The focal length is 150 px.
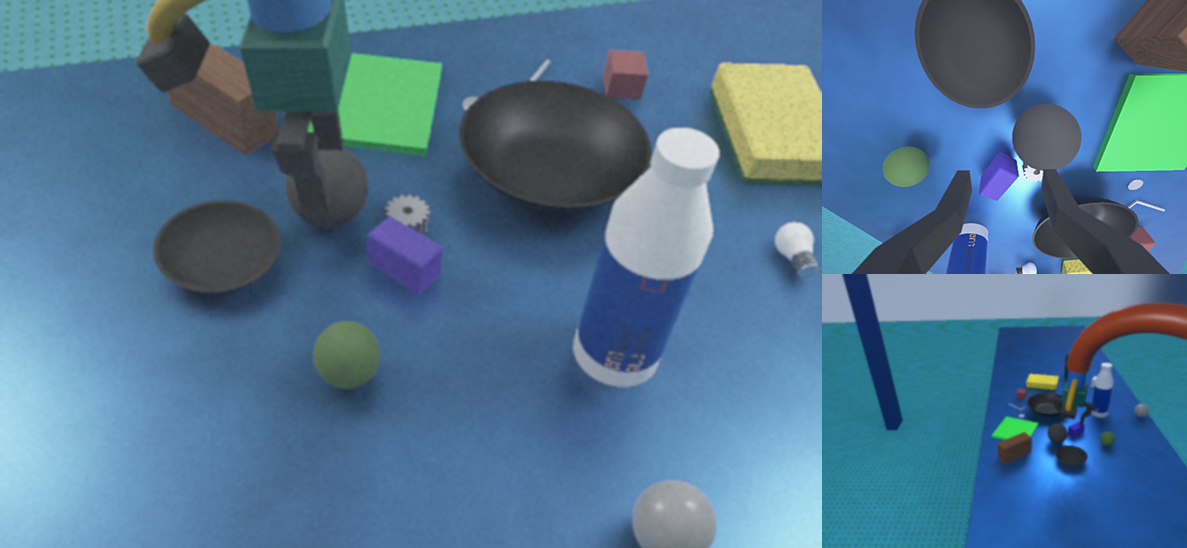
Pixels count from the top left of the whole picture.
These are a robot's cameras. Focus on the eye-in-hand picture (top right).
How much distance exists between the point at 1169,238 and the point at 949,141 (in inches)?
16.81

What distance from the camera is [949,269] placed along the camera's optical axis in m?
0.200

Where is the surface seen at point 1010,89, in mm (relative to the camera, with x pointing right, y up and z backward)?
(4, 39, -127)

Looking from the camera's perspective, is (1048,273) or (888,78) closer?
(888,78)

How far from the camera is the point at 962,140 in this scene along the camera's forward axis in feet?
0.542

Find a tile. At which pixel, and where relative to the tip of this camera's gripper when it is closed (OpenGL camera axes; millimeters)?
[1147, 126], offset (142, 38, -56)

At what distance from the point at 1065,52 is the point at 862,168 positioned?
0.247 m

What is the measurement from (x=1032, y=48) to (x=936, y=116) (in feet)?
0.340

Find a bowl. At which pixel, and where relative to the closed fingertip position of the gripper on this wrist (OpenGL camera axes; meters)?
[975,48], offset (-0.023, 0.095, -0.021)

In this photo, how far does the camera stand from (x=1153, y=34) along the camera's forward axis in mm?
91

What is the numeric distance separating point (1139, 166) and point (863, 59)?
295 mm

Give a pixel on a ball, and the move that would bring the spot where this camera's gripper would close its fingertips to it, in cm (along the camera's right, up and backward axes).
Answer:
[1046, 137], offset (2.8, 2.7, -0.7)

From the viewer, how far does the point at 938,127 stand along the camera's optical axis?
6.18 inches

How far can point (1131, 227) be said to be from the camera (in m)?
0.208

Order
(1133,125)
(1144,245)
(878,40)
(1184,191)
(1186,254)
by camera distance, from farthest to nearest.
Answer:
(1186,254) → (1144,245) → (1184,191) → (1133,125) → (878,40)

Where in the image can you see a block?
(998, 177)

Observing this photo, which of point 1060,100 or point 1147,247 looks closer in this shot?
point 1060,100

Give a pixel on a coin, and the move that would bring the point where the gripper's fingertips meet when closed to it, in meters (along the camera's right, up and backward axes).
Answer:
[1135, 184], offset (0.173, -0.036, -0.108)

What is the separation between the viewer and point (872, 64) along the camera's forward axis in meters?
0.126

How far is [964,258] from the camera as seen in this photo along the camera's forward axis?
20.5 centimetres

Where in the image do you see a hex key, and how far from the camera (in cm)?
(1144, 204), 22.7 cm

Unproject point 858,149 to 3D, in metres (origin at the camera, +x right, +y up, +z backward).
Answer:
(-0.159, -0.014, -0.168)

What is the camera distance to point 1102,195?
8.61 inches
